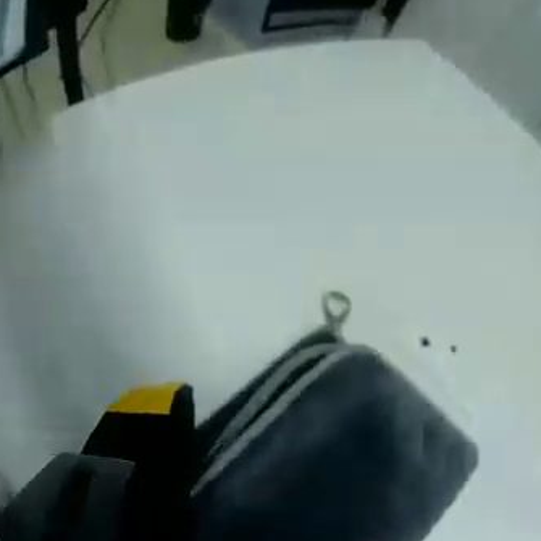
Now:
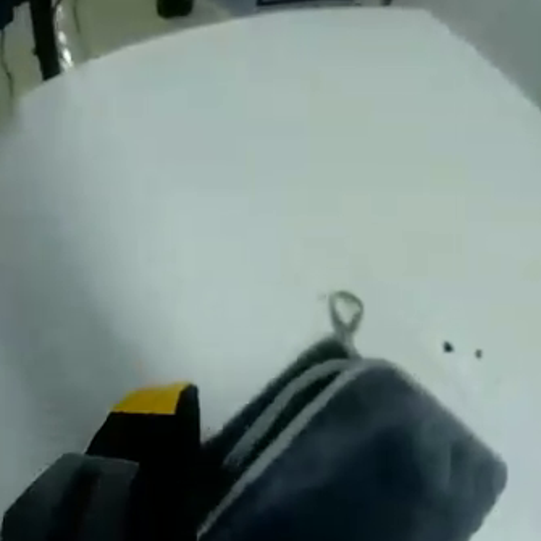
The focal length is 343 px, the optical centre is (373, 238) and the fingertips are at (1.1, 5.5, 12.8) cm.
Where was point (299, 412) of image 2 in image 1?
[285, 391]
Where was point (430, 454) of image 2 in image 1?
[404, 433]
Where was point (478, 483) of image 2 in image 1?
[450, 462]
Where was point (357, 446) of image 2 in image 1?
[337, 424]
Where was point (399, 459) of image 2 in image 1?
[378, 440]
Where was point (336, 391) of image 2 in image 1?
[320, 372]
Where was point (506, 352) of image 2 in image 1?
[481, 350]
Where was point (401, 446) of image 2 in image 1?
[381, 429]
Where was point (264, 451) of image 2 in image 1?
[251, 426]
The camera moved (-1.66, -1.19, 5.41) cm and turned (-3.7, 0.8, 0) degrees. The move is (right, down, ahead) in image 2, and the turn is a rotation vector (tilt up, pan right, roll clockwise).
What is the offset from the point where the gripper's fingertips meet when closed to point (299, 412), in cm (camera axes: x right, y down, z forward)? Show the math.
Match in image 1: (285, 391)
Lens distortion: too large to triangulate
Depth by eye ~ 17.8 cm
Right of the camera ~ -4.3 cm
Down from the camera ~ 10.1 cm
From the fingertips = (right, down, depth) - fingertips = (-4.3, 10.1, 17.8) - (1.1, 5.5, 12.8) = (-5.4, 4.6, 5.0) cm
Would closing now pinch that exact spot? no
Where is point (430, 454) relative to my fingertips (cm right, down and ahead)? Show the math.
Match in image 1: (404, 433)
Lens distortion: too large to triangulate
Depth by eye ~ 18.7 cm
Right of the camera ~ 3.6 cm
Down from the camera ~ 13.9 cm
From the fingertips = (right, down, depth) - fingertips = (3.6, 13.9, 18.7) - (1.1, 5.5, 12.8) = (2.5, 8.4, 5.9) cm
Would closing now pinch that exact spot? no
